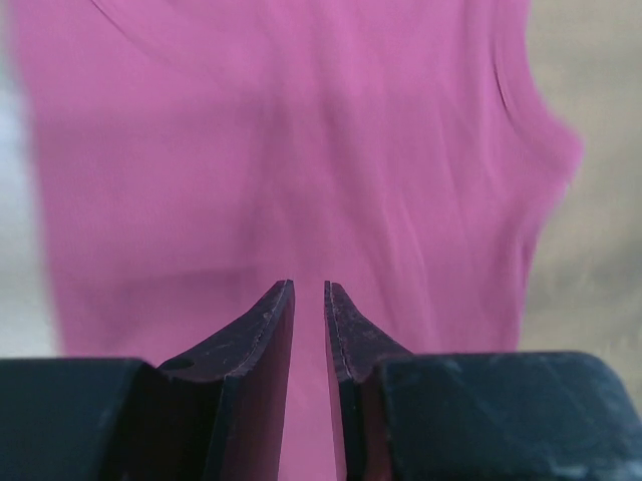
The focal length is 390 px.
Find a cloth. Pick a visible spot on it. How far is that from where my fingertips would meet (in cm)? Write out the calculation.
Where the fingertips would meet: at (308, 289), depth ≈ 14.9 cm
Cloth: at (231, 147), depth ≈ 17.5 cm
Ahead = object depth − fingertip depth = 17.5 − 14.9 = 2.6 cm
Right of the fingertips ≈ -3.5 cm
Down from the fingertips ≈ -6.0 cm
Total distance = √(ahead² + right² + down²) = √(2.6² + (-3.5)² + (-6.0)²) = 7.4 cm
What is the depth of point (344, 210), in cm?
20.1
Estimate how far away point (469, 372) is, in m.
0.03
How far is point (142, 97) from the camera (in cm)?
15.8
